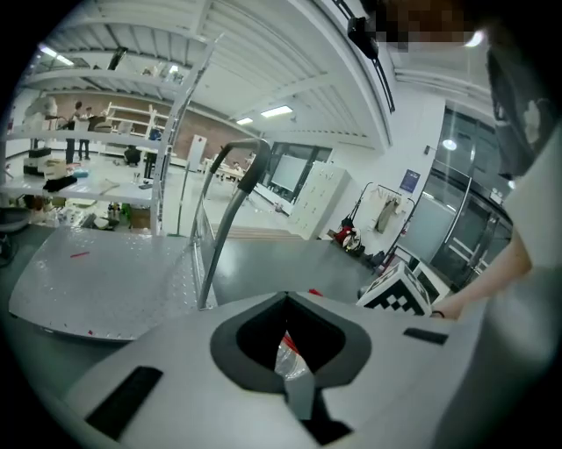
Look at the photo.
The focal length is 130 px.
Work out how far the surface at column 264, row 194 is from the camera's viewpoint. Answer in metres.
5.24 m
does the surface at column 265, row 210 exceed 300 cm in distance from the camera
Yes
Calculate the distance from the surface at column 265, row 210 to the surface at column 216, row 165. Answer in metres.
3.27 m
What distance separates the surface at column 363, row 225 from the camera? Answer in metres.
2.51 m
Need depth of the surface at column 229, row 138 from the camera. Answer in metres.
4.66 m
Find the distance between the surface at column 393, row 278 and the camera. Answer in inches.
5 in
